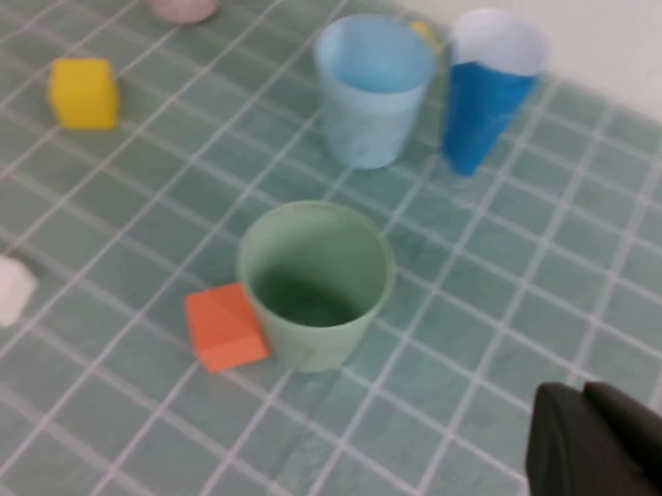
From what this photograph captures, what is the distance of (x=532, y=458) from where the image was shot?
0.115m

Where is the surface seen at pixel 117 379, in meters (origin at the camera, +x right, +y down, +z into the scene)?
(-0.120, 0.072, 0.369)

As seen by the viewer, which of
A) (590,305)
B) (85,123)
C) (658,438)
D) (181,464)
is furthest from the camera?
(85,123)

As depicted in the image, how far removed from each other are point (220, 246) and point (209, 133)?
103 millimetres

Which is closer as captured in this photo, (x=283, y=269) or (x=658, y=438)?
(x=658, y=438)

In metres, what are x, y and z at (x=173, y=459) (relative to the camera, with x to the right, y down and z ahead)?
(-0.083, 0.112, 0.348)

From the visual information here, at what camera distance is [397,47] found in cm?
42.3

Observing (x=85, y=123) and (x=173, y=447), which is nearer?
(x=173, y=447)

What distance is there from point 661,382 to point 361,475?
0.203 meters

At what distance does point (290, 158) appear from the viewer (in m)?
0.469

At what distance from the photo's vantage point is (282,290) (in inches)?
15.21

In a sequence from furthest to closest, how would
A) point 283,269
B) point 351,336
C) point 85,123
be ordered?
1. point 85,123
2. point 283,269
3. point 351,336

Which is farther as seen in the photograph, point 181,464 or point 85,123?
point 85,123

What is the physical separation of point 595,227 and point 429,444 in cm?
21.2

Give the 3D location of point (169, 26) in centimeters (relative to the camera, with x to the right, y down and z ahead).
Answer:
(-13.0, -19.6, 53.4)

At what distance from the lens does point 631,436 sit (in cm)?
9.2

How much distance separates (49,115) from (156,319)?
0.640ft

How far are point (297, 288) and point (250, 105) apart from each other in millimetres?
177

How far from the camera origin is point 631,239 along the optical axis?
1.502 ft

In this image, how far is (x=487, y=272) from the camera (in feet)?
1.410

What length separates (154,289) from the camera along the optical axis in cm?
40.1

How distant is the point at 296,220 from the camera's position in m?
0.343
